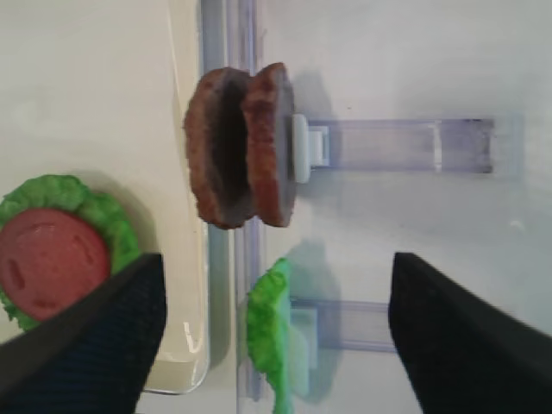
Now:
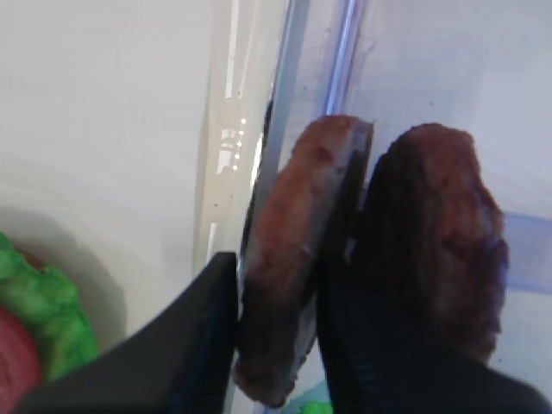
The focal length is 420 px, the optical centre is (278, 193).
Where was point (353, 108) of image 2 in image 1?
hidden
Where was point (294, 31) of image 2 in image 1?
[218, 34]
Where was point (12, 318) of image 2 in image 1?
[88, 224]
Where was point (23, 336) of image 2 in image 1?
[94, 233]
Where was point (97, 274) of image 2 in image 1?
[134, 203]
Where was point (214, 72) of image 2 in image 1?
[177, 69]
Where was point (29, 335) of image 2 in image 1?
[98, 234]
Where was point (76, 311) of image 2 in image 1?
[120, 217]
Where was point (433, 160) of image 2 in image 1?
[253, 77]
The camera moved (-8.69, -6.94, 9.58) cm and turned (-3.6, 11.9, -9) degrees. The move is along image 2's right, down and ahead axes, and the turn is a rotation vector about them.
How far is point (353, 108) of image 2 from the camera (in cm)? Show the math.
Match in image 1: hidden, so can't triangulate
Depth ~ 18.0 cm
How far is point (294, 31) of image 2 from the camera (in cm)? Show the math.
Match in image 1: (218, 34)
Lens distortion: small
With the camera's turn undone = (218, 34) rotated by (3.6, -11.9, 9) degrees = (153, -21)
Shift in x = 153 - 294 = -141 px
Pixels from centre = 153 - 278 = -125 px
Depth = (focal length * move right - pixels from centre * move ahead) / shift = (420 * (-8.69) - (-125) * 9.58) / (-141) = (-3649.8 - (-1197.5)) / (-141) = -2452.3 / (-141) = 17.4 cm
